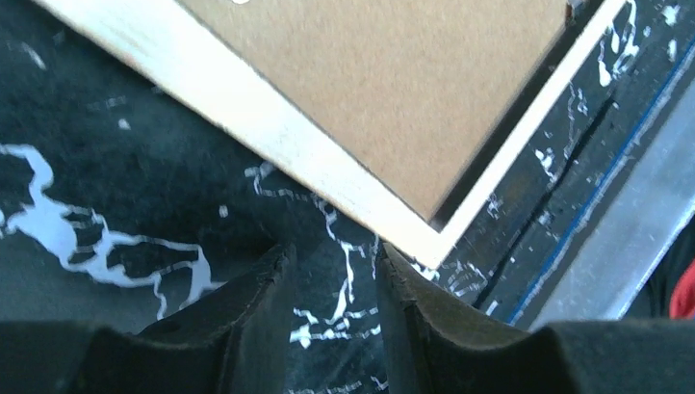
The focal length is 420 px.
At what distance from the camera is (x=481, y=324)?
3.01 inches

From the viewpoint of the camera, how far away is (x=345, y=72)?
0.120m

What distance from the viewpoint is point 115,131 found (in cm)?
9.9

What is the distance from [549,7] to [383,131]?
0.307 ft

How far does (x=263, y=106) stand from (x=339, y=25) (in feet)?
0.111

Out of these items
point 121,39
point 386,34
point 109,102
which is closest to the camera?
point 121,39

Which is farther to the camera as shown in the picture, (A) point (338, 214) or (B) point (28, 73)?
(A) point (338, 214)

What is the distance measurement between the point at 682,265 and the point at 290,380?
1.065 metres

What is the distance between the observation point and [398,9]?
0.122 meters

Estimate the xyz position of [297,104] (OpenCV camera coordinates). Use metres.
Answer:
(-0.014, -0.025, 0.114)

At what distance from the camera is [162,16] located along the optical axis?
0.076m

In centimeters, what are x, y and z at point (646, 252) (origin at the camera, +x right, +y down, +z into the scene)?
(44.3, 8.3, 61.8)

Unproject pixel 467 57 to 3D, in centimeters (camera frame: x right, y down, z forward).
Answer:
(4.3, -5.0, 15.1)

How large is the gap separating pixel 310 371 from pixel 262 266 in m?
0.102

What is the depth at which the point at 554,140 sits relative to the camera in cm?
25.3

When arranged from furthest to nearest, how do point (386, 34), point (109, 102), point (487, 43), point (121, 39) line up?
point (487, 43)
point (386, 34)
point (109, 102)
point (121, 39)

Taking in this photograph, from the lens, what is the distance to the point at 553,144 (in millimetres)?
253

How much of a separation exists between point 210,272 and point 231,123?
0.060 m

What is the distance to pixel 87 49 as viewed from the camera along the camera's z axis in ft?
0.289

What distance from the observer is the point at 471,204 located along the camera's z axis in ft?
0.591

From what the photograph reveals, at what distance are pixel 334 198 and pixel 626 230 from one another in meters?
0.469

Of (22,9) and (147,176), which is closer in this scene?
(22,9)
